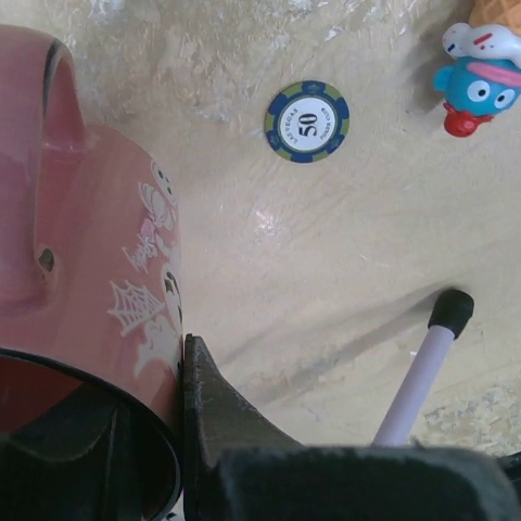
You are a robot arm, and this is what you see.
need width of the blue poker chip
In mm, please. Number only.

40

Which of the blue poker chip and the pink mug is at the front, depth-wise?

pink mug

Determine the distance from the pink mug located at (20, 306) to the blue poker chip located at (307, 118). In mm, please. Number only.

180

